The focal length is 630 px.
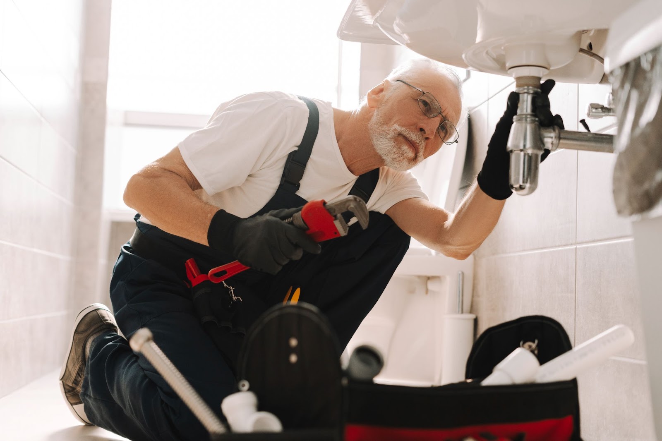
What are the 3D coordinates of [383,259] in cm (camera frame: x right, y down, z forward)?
(12, 9, 143)

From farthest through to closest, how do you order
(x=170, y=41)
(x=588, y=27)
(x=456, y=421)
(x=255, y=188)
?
(x=170, y=41) > (x=255, y=188) > (x=588, y=27) > (x=456, y=421)

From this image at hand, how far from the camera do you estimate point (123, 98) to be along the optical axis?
9.63 ft

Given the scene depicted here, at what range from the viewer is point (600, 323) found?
3.83 ft

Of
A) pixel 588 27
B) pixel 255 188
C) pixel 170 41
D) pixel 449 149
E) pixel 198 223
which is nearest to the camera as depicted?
pixel 588 27

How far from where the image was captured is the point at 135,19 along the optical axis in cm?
291

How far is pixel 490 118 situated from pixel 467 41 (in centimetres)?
94

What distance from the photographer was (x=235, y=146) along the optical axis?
1.21m

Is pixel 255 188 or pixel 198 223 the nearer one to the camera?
pixel 198 223

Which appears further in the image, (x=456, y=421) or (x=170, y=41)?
(x=170, y=41)

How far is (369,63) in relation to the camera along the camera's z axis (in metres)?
2.96

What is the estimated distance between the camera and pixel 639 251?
697mm

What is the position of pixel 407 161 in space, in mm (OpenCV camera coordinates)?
(160, -123, 1314)

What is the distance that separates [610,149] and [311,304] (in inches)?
28.3

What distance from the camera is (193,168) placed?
3.81 feet

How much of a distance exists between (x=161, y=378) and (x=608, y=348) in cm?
74

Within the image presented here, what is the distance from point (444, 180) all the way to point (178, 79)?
59.2 inches

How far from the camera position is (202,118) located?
294 cm

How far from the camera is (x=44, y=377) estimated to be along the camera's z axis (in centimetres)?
219

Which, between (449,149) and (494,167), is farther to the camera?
(449,149)

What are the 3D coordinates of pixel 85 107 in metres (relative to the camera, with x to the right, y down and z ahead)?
(-1.07, -0.49, 2.72)

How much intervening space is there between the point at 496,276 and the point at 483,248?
5.6 inches

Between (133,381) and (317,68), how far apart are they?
7.31ft
